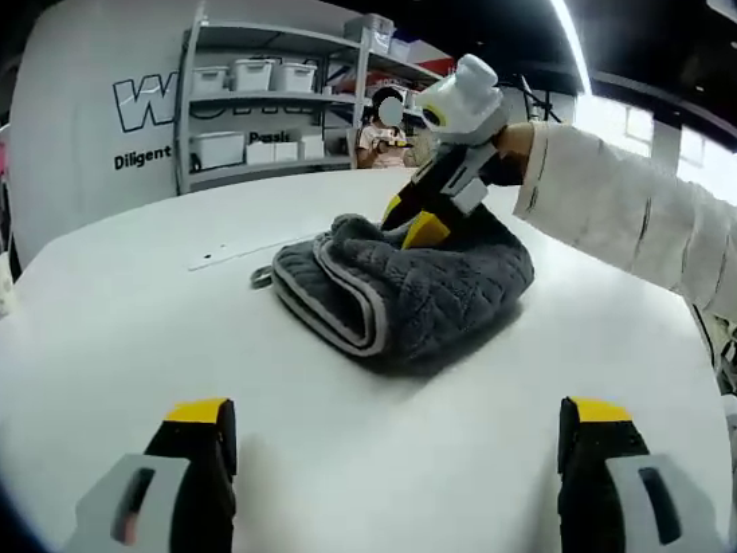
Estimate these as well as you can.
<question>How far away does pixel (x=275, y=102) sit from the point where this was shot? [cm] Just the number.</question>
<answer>215.3</answer>
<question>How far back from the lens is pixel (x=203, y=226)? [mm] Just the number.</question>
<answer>445</answer>
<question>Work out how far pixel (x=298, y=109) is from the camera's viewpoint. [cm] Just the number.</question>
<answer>248.4</answer>
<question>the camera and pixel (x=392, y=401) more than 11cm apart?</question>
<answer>yes</answer>
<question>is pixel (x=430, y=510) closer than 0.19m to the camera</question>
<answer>yes</answer>
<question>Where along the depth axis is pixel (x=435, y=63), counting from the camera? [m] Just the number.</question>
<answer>3.529</answer>
